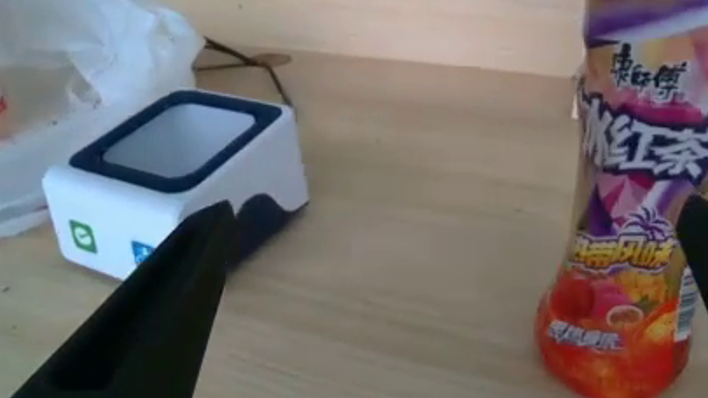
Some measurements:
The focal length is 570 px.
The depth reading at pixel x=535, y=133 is 47 centimeters.
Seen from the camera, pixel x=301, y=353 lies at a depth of 28 centimeters.
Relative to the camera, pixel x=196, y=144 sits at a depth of 34 centimeters.
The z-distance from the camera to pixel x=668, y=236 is 18 centimeters.
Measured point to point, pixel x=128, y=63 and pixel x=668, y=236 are 49 centimeters apart.
